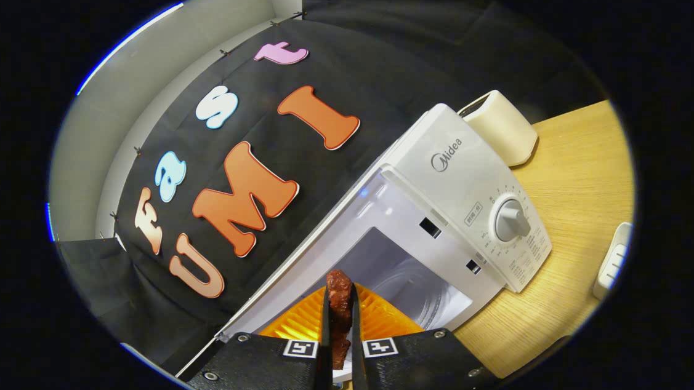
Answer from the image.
Which one is less deep in the scene, the spot at pixel [236, 74] or the white microwave at [465, 183]? The white microwave at [465, 183].
Which one is less deep in the scene, the food at [339, 318] or the spot at pixel [310, 129]? The food at [339, 318].
Which one is less deep in the scene, the spot at pixel [353, 104] or the spot at pixel [447, 116]? The spot at pixel [447, 116].
